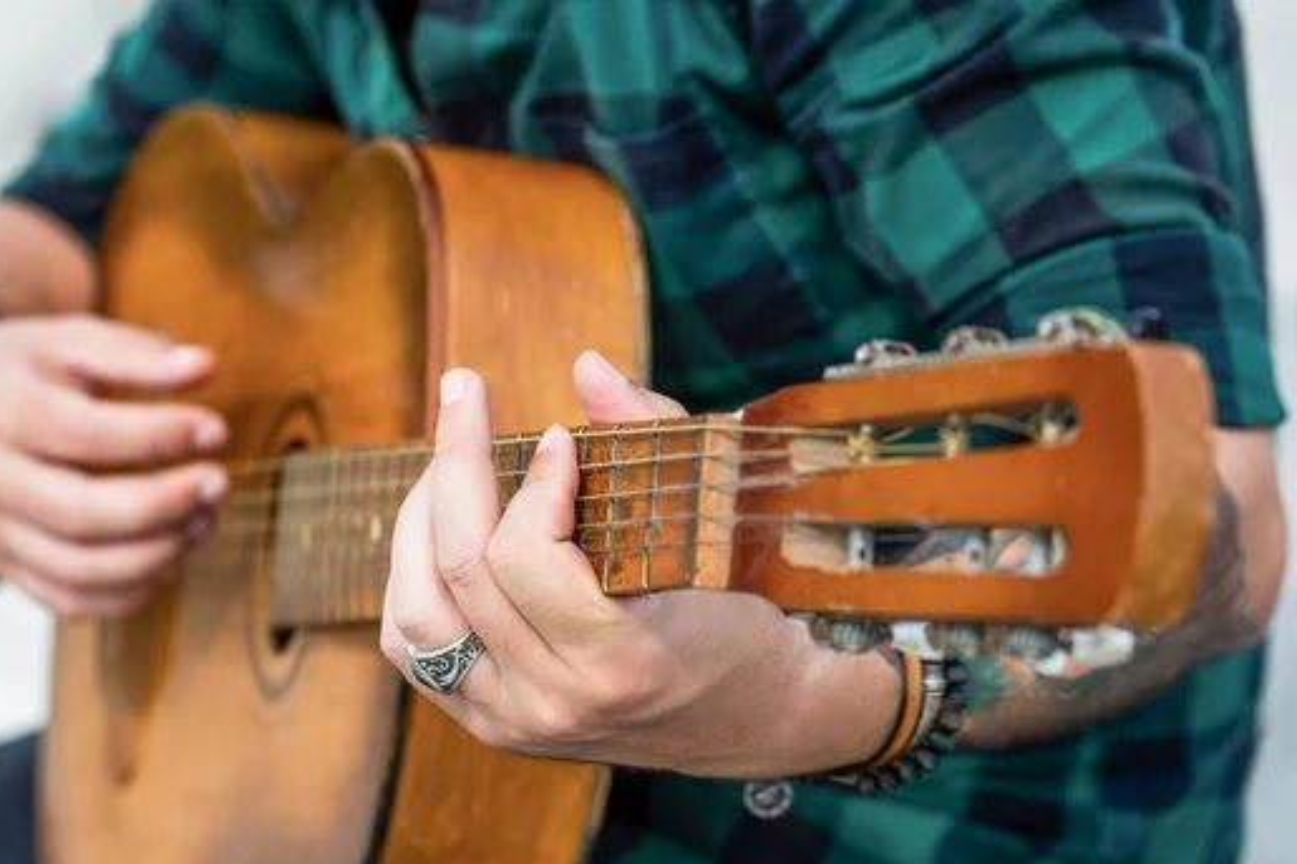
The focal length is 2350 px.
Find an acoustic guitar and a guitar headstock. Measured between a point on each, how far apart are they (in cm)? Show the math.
Acoustic guitar: at (331, 449), depth ≈ 125.6 cm
Guitar headstock: at (983, 492), depth ≈ 80.9 cm
Difference in the image plane ≈ 26.5 cm
Depth difference = 125.6 − 80.9 = 44.7 cm
Total distance = √(difference in the image plane² + depth difference²) = √(26.5² + 44.7²) = 52.0 cm
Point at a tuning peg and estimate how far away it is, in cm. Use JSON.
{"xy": [1079, 328], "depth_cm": 79.0}
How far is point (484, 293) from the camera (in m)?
1.182
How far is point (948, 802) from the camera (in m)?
1.264
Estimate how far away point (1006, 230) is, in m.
1.102
